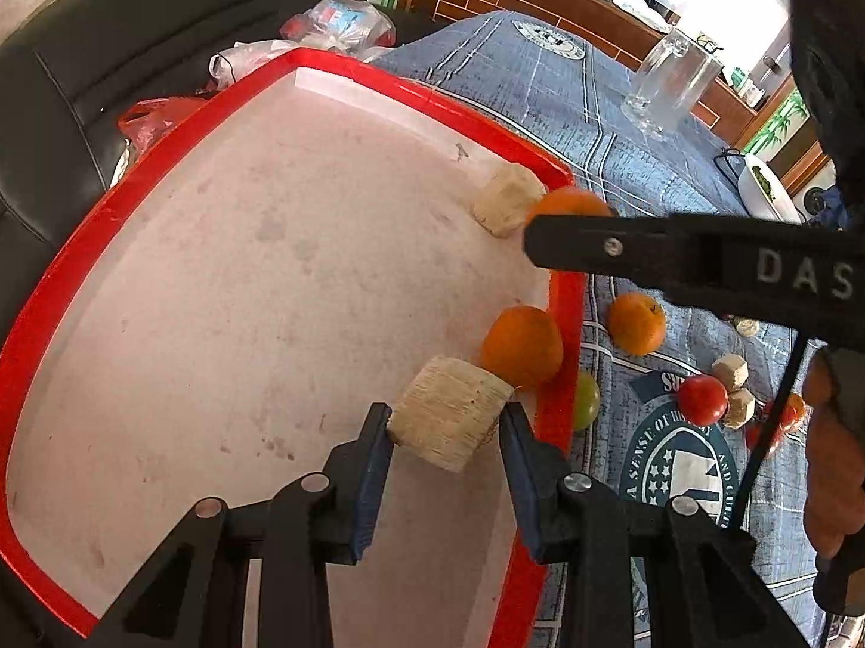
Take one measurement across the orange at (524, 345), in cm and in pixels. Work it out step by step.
Physical size ≈ 3.2 cm
Endpoints: (491, 326), (559, 366)
Size in pixels = √((559 − 491)² + (366 − 326)²) = 79 px
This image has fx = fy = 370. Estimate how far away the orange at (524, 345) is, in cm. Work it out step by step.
Depth = focal length × physical size / size in pixels = 370 × 3.2 / 79 = 15.0 cm
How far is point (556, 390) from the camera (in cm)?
14.5
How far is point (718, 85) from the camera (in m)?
0.717
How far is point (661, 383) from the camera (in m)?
0.192
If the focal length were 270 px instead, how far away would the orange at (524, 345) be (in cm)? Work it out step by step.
Depth = focal length × physical size / size in pixels = 270 × 3.2 / 79 = 10.9 cm
